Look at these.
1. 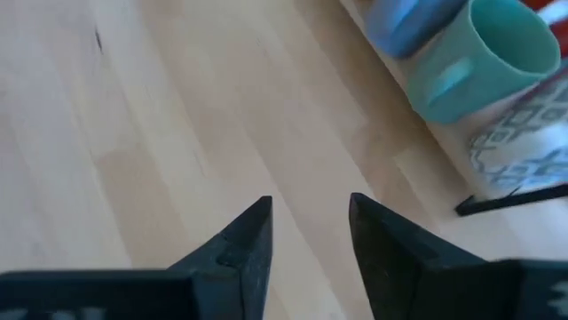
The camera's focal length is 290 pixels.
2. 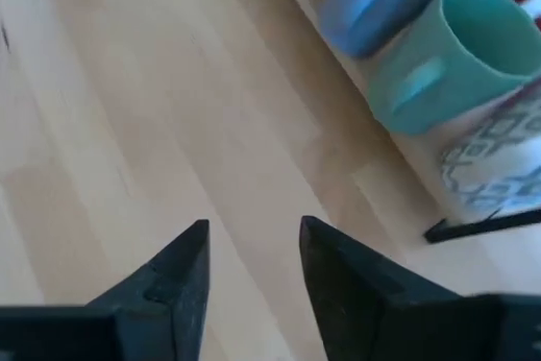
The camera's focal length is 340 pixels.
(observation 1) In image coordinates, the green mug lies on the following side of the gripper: right.
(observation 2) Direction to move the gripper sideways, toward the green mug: right.
